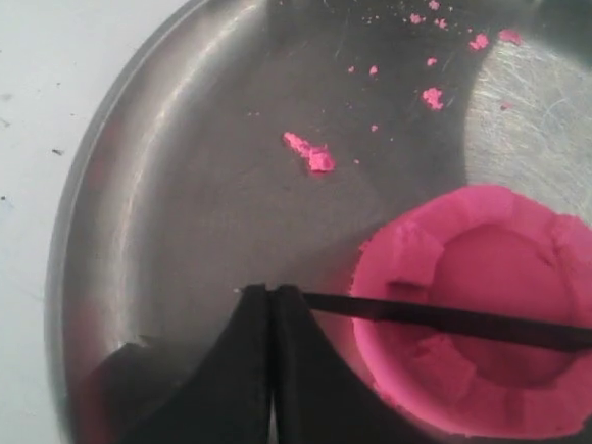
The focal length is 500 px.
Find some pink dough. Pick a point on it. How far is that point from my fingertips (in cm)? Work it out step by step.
Where the fingertips would meet: at (271, 323), depth: about 12.0 cm
Pink dough: at (318, 158), depth: about 16.6 cm
Ahead = object depth - fingertip depth = 16.6 - 12.0 = 4.6 cm
Right of the fingertips: about 1.7 cm
Down from the fingertips: about -4.2 cm
Distance = sqrt(ahead^2 + right^2 + down^2) = sqrt(4.6^2 + 1.7^2 + (-4.2)^2) = 6.5 cm
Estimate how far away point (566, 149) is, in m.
0.188
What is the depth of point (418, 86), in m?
0.187
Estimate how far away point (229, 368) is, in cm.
8.1
